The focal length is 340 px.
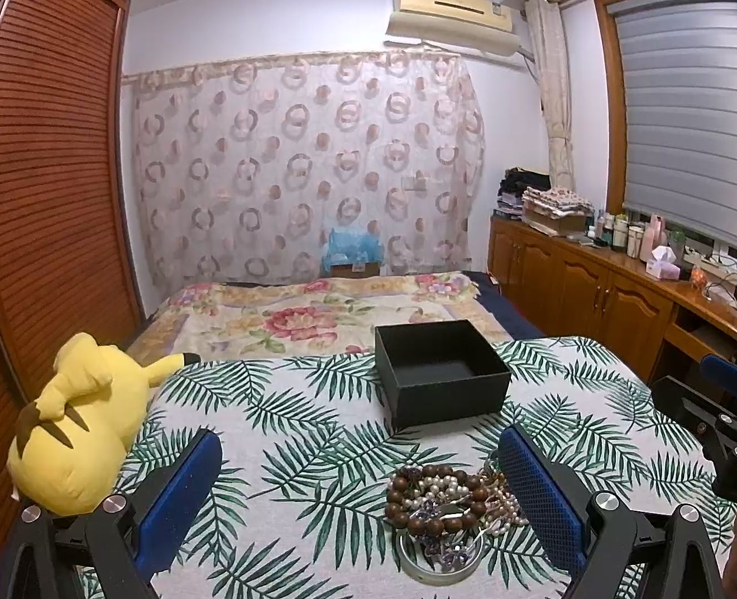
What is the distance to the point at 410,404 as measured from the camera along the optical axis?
0.330 m

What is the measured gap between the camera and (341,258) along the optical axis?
2.160 m

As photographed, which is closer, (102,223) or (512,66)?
(102,223)

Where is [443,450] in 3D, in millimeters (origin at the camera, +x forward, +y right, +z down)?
(311, 76, 148)

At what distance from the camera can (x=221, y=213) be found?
6.608ft

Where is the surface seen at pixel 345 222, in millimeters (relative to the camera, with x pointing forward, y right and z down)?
(2206, -145, -506)

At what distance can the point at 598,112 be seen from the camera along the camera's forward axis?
1539mm

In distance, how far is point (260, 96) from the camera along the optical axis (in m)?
1.806

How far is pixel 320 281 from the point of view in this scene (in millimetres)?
1558

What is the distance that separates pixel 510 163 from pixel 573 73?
86.8cm

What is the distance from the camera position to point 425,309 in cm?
133.9

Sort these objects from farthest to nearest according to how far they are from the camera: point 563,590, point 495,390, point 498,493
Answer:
point 495,390, point 498,493, point 563,590

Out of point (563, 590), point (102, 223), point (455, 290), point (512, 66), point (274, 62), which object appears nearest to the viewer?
point (563, 590)

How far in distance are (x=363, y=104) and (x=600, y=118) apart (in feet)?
4.915

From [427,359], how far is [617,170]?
1947mm

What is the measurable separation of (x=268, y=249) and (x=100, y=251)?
1.266 meters

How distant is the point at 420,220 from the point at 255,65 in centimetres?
151.1

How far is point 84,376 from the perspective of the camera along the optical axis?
464 mm

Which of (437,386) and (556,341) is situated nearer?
(437,386)

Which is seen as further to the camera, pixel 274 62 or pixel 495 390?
pixel 274 62

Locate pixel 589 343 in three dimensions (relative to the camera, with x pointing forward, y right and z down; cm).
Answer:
(50.1, 38.2, 6.6)

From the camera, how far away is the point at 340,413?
1.200ft

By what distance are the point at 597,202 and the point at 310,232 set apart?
6.072 feet
